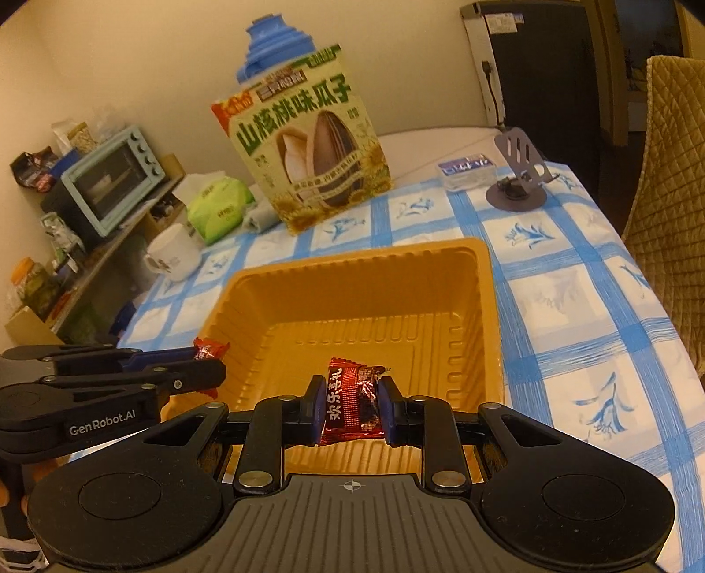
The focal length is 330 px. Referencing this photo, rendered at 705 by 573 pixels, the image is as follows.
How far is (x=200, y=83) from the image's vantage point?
0.931 m

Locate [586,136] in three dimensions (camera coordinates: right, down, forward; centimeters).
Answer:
(63.5, -45.7, 63.8)

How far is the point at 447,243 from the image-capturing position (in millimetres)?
274

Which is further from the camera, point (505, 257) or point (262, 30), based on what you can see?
point (262, 30)

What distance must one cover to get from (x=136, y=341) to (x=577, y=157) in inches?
44.29

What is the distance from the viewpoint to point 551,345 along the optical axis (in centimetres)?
24.4

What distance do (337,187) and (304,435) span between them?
0.450 meters

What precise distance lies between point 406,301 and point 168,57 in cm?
129.7

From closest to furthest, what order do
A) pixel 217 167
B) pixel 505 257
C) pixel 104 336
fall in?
1. pixel 505 257
2. pixel 104 336
3. pixel 217 167

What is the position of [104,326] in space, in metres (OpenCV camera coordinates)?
(-1.035, 0.091, 1.088)

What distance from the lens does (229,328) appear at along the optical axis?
332mm

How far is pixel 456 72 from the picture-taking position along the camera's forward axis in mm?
850

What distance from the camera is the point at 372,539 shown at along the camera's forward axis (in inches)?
1.66

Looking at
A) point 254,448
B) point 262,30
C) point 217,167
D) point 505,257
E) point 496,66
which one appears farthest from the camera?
point 217,167

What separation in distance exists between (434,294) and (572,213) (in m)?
0.229

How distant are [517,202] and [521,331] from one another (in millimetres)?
215

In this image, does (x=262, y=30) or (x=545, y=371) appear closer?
(x=545, y=371)

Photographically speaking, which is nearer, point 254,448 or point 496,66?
point 254,448

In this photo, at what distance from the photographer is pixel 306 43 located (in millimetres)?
416

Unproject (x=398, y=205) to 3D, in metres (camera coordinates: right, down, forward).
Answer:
(0.068, -0.148, 0.472)

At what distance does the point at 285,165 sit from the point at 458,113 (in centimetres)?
83.8

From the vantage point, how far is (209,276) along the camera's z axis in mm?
530

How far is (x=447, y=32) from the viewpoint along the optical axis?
0.748 metres
